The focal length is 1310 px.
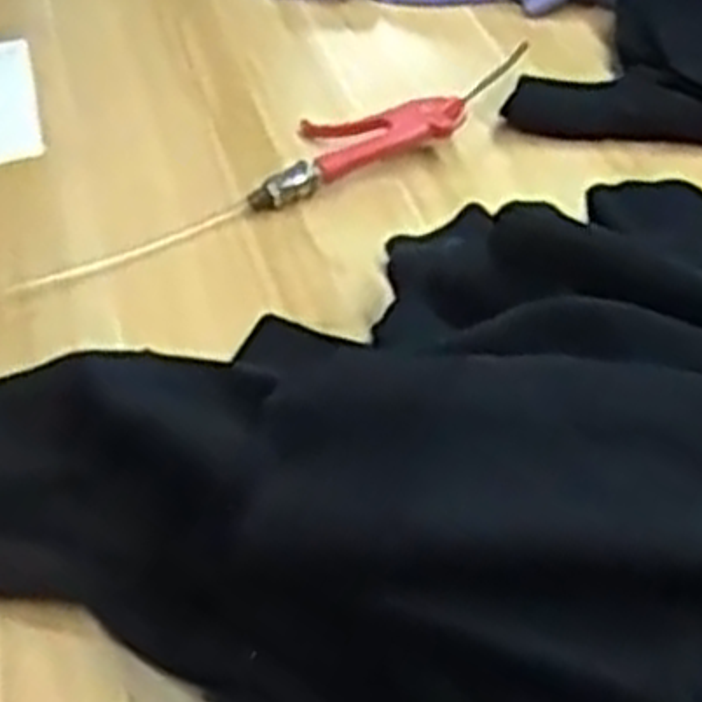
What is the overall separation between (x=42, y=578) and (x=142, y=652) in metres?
0.069

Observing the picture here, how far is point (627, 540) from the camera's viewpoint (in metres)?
0.487

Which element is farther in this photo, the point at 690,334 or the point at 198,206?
the point at 198,206

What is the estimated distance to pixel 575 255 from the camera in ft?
1.971

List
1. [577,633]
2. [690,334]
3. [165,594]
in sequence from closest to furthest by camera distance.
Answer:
[577,633]
[690,334]
[165,594]

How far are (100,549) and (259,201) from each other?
326mm

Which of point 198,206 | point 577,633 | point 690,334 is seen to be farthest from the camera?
point 198,206

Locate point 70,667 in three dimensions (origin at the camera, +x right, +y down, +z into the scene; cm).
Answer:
(-13.5, 15.2, 65.5)

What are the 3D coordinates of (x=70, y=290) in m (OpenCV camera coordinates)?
(-0.180, -0.039, 0.854)

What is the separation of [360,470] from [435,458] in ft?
0.122

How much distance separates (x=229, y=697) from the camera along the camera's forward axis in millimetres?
619

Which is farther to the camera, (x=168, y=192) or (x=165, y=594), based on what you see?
(x=168, y=192)

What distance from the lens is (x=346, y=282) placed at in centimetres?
84.2

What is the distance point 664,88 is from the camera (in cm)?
95.1

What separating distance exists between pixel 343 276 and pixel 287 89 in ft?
0.776

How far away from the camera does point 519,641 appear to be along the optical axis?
49.2cm

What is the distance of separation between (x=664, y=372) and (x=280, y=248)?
0.400m

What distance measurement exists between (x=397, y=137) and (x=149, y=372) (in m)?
0.355

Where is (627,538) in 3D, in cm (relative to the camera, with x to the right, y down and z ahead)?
(10.3, 6.9, 48.8)

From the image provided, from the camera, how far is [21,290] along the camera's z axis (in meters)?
0.870

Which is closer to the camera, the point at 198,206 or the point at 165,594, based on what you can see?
the point at 165,594

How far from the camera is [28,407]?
0.678 meters

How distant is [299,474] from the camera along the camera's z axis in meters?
0.571
